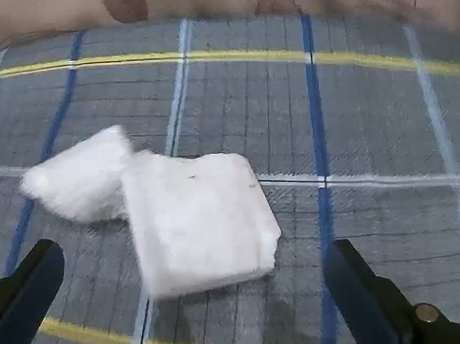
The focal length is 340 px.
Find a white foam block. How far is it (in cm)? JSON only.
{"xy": [202, 222], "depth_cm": 14.7}
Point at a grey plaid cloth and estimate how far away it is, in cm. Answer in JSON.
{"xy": [431, 148], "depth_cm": 19.7}
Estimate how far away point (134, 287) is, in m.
0.182
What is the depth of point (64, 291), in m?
0.185
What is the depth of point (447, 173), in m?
0.184
